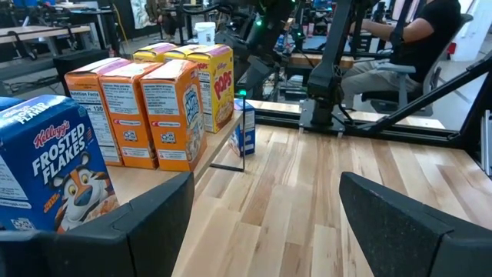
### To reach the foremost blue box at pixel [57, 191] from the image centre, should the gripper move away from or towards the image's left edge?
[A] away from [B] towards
B

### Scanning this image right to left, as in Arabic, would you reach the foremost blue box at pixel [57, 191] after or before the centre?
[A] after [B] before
A

